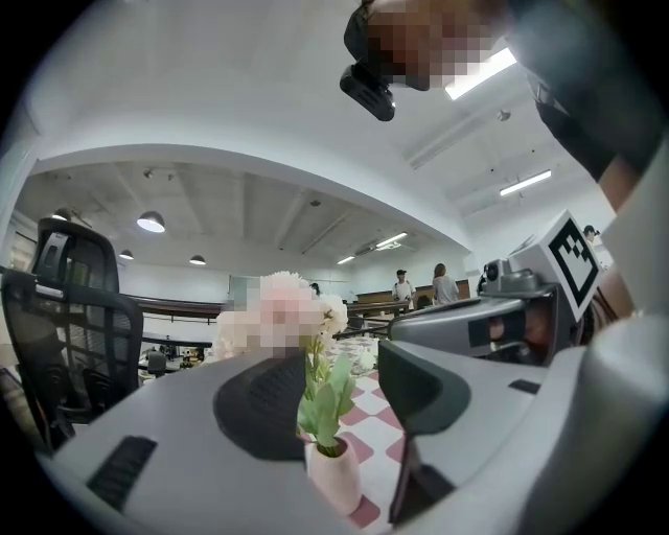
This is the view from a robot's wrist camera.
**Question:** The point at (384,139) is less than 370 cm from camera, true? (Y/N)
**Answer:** Y

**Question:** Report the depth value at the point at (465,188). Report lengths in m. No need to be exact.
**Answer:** 3.22 m

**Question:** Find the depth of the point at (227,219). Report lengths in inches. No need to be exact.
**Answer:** 177 in

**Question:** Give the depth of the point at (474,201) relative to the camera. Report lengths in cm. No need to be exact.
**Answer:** 353 cm

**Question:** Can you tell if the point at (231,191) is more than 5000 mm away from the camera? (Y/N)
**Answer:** N

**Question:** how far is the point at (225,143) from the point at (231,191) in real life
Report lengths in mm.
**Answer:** 3017 mm

